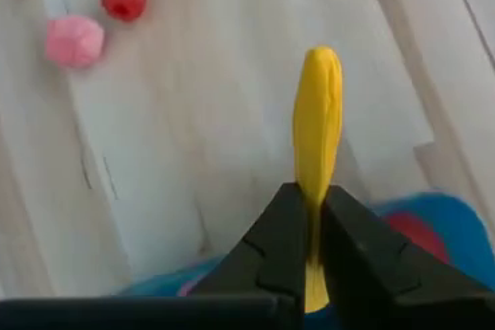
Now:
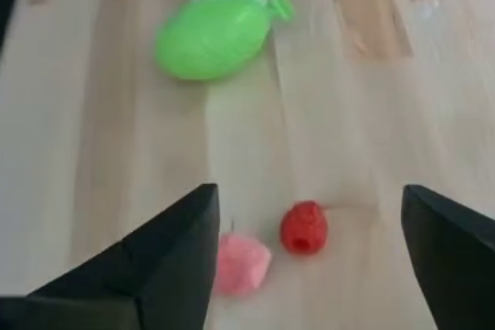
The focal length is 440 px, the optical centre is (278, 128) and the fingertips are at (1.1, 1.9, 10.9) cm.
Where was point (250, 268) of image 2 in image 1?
[80, 43]
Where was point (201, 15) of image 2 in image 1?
out of view
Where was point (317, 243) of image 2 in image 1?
[135, 6]
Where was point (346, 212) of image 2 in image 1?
out of view
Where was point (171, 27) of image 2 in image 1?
out of view
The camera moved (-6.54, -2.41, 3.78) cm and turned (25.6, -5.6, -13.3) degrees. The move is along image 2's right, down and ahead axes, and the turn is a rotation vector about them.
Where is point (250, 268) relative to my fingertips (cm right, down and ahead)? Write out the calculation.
Same point in image 1: (80, 43)
Lens distortion: small
With the camera's turn undone = (80, 43) rotated by (-25.6, 5.6, 13.3) degrees = (132, 204)
Shift in x = 132 − 250 = -118 px
Pixels from centre = 132 − 278 = -146 px
Depth = (focal length × move right − pixels from centre × move ahead) / shift = (440 × (-6.54) − (-146) × 3.78) / (-118) = (-2877.6 − (-551.88)) / (-118) = -2325.72 / (-118) = 19.7 cm
Right of the camera = (x − centre x) × depth / focal length = (250 − 278) × 19.7 / 440 = -1.3 cm
Down from the camera = (y − centre y) × depth / focal length = (268 − 128) × 19.7 / 440 = 6.3 cm
From the fingertips = (right, down, depth) − fingertips = (-1.3, 6.3, 19.7) − (1.1, 1.9, 10.9) = (-2.4, 4.4, 8.8) cm
Between the fingers? no
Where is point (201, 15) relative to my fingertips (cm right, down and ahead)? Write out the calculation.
Same point in image 1: out of view, so can't triangulate
Depth ≈ 24.6 cm
Right of the camera = (x − centre x) × depth / focal length = (201 − 278) × 24.6 / 440 = -4.3 cm
Down from the camera = (y − centre y) × depth / focal length = (15 − 128) × 24.6 / 440 = -6.3 cm
From the fingertips = (right, down, depth) − fingertips = (-4.3, -6.3, 24.6) − (1.1, 1.9, 10.9) = (-5.4, -8.2, 13.7) cm
Between the fingers? no
